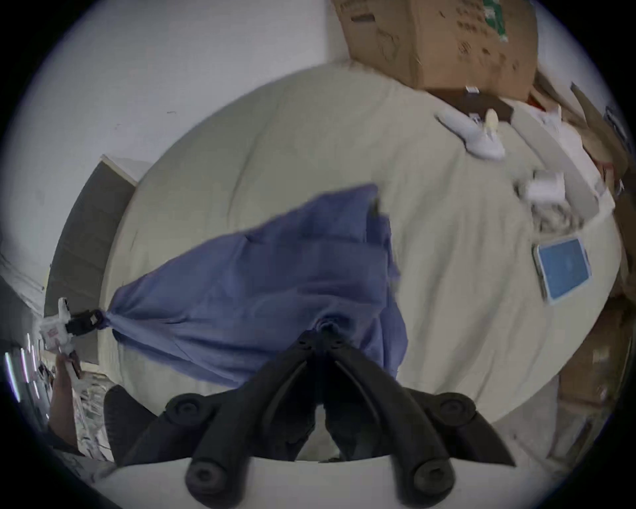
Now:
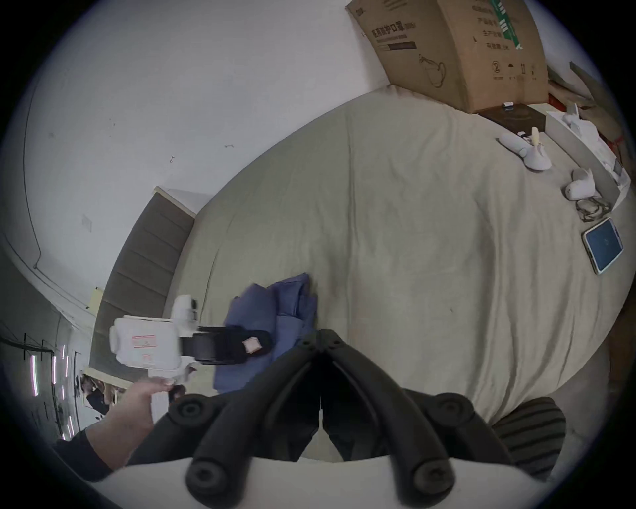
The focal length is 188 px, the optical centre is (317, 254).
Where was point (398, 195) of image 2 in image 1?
[285, 169]
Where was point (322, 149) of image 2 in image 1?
[246, 119]
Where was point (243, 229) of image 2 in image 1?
[161, 201]
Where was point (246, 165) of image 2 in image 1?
[187, 132]
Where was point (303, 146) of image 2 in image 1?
[233, 115]
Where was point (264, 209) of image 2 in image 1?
[179, 181]
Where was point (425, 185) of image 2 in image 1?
[318, 159]
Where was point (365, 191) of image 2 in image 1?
[258, 164]
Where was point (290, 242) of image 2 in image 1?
[185, 217]
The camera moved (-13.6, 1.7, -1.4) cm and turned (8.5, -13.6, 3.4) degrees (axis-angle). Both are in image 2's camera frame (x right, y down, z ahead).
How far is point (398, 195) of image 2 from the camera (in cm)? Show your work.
In image 1: (285, 169)
Lens distortion: too large to triangulate
Depth by eye: about 31.2 cm
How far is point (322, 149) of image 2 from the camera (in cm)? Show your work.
In image 1: (246, 119)
Lens distortion: too large to triangulate
Depth by eye: about 55.5 cm
